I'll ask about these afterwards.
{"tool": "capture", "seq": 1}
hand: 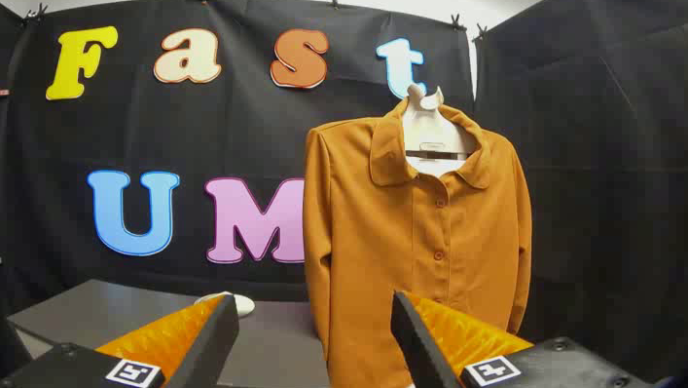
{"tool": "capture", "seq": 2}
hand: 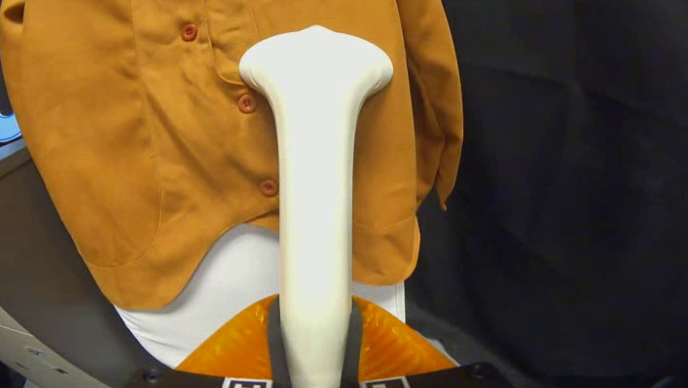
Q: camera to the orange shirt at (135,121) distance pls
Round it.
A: 21 cm
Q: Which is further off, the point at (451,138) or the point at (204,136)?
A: The point at (451,138)
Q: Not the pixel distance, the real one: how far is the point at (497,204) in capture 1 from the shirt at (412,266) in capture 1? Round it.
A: 20 cm
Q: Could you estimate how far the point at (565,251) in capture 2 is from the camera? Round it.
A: 52 cm
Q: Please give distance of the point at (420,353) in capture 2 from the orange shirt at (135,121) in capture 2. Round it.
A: 26 cm
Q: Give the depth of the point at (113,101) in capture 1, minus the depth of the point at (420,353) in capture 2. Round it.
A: 69 cm
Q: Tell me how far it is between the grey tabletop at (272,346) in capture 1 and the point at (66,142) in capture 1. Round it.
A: 95 cm
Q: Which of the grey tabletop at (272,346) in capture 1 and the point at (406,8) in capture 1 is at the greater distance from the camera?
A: The point at (406,8) in capture 1
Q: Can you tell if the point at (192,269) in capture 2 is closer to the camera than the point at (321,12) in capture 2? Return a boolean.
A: False
